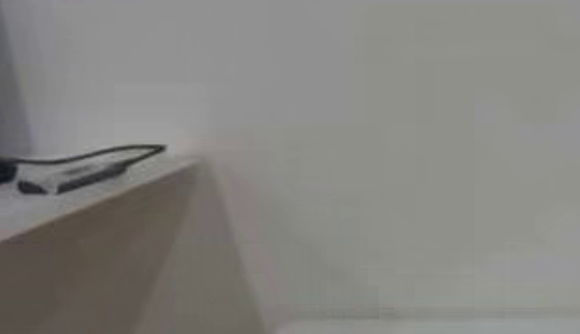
**What distance is the point at (x=173, y=278) from the camera at?**
Along the camera's viewing axis, the point at (x=173, y=278) is 76.9 cm out.

**What's the depth to the point at (x=342, y=38)?**
From the viewpoint of this photo, the point at (x=342, y=38) is 65.7 cm away.

**How far does the point at (x=113, y=274) lie from the point of view of this shot?**
The z-distance from the camera to the point at (x=113, y=274) is 79.4 cm.

**Checking: how far is the point at (x=288, y=211) from the point at (x=173, y=278)?**
The real-world distance between the point at (x=288, y=211) and the point at (x=173, y=278) is approximately 17.1 cm.

**How far is the point at (x=100, y=282) from me, looking through this camera?**
The distance from the camera to the point at (x=100, y=282) is 80.2 cm.

**Taking depth into account, what's the distance between the point at (x=100, y=282) and the point at (x=436, y=222)?**
Taking depth into account, the point at (x=100, y=282) and the point at (x=436, y=222) are 42.0 cm apart.

**Less than 100 cm from the camera: is that where the point at (x=40, y=47) is?**
yes

